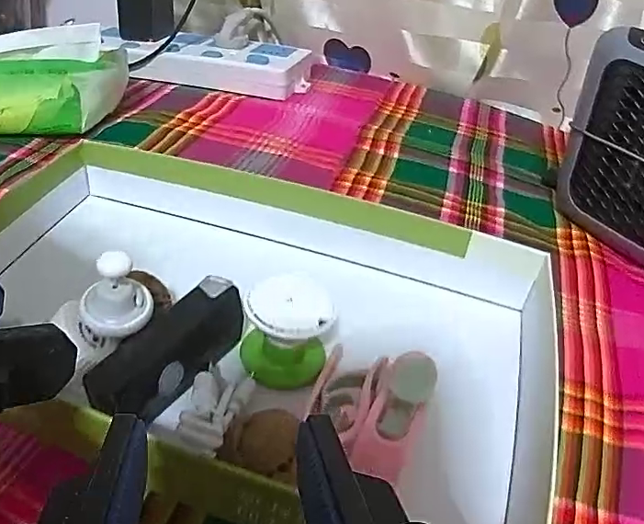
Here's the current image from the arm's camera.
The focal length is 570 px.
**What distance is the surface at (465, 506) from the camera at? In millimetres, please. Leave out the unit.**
178

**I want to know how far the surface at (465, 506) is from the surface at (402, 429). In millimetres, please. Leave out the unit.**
38

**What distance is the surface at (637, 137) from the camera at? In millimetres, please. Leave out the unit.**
289

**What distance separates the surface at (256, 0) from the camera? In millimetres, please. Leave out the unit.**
508

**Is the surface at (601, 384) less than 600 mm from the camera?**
Yes

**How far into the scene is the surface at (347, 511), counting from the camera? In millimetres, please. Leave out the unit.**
86

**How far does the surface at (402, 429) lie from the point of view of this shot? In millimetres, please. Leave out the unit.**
176

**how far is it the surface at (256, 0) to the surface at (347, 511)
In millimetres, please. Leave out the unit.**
519

